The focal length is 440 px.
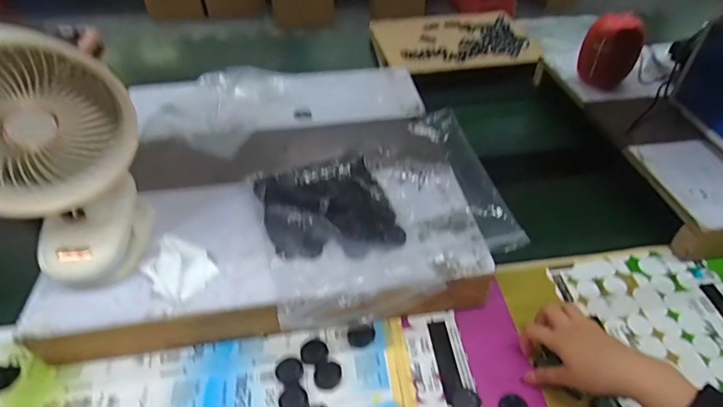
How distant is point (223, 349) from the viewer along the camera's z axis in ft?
1.61

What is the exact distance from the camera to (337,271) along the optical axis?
475 mm

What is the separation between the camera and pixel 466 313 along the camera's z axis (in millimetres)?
503

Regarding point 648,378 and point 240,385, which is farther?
point 240,385

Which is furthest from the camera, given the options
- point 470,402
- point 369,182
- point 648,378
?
point 369,182

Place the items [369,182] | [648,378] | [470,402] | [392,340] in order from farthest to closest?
[369,182] → [392,340] → [470,402] → [648,378]

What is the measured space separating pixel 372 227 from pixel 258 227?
142mm

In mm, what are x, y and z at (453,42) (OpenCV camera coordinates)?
(210, -362, 994)

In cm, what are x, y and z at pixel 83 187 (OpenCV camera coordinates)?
(-28.0, -1.5, 45.5)

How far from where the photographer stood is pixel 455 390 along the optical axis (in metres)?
0.44

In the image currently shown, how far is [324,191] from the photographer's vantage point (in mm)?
541

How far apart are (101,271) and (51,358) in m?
0.10

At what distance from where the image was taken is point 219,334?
1.581 feet

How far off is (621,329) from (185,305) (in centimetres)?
48.4

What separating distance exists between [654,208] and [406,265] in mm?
373

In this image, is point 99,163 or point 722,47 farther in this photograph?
point 722,47

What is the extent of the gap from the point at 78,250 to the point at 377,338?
1.081 ft

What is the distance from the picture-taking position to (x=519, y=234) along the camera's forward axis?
19.80 inches

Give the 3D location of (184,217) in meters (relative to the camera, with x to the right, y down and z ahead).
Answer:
(-0.224, 0.019, 0.567)

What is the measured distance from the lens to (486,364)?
18.20 inches

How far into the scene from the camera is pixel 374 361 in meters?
0.47

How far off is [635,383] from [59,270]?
1.844 ft

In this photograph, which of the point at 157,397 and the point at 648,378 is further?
the point at 157,397
